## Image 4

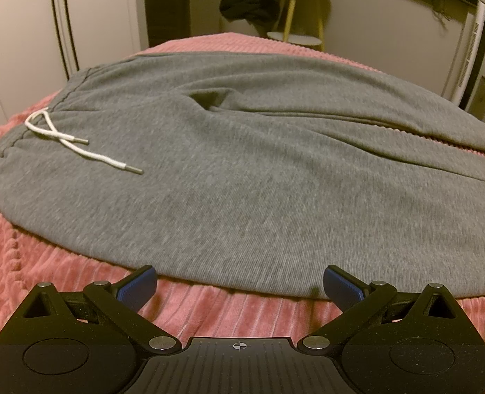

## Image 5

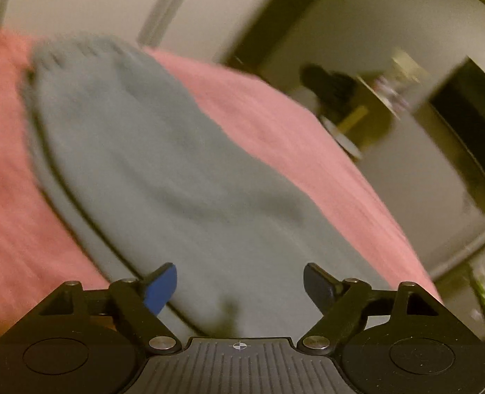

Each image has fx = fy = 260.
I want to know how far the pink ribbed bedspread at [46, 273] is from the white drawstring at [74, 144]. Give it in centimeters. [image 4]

The pink ribbed bedspread at [46, 273] and the white drawstring at [74, 144] sit about 16.1cm from each other.

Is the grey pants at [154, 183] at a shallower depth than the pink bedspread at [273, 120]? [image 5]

Yep.

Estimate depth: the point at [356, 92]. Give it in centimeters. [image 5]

From the look of it, the point at [356, 92] is 172.8cm from the camera.

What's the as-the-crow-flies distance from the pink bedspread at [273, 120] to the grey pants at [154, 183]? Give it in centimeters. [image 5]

The straight-line distance between the pink bedspread at [273, 120] and the grey pants at [154, 183] is 38.0cm.

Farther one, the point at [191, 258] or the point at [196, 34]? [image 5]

When the point at [191, 258] and the point at [196, 34] are compared by camera distance, the farther is the point at [196, 34].

